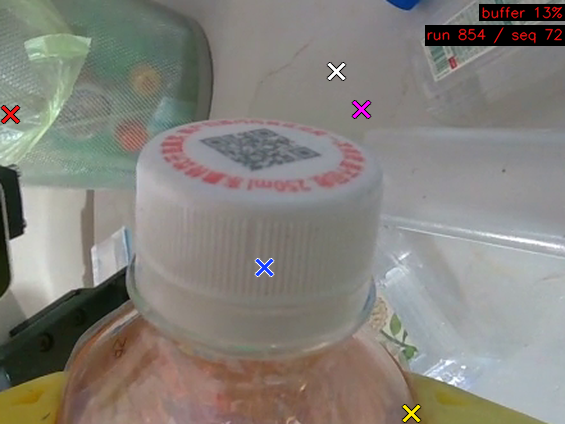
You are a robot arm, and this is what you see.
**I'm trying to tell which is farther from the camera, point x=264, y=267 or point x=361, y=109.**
point x=361, y=109

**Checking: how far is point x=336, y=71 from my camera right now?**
approximately 15.7 inches

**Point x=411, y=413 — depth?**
approximately 3.1 inches

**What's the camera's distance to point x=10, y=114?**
approximately 14.9 inches

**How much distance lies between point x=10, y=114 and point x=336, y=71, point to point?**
approximately 10.2 inches

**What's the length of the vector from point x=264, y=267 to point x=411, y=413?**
approximately 1.4 inches

